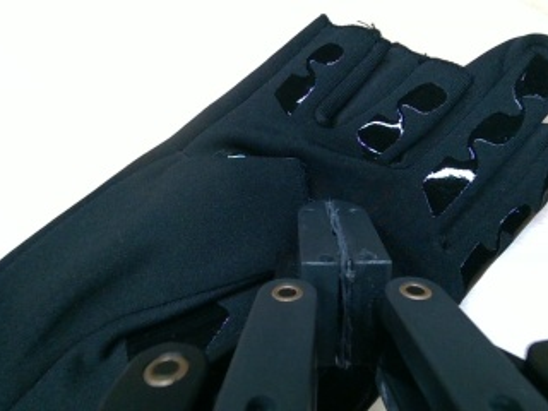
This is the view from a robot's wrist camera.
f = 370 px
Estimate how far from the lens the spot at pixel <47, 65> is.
15.2 centimetres.
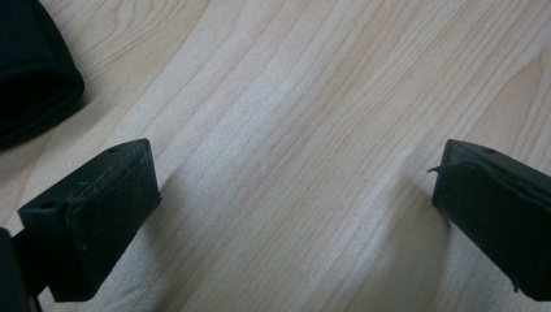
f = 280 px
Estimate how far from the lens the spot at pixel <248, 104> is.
11.0 centimetres.
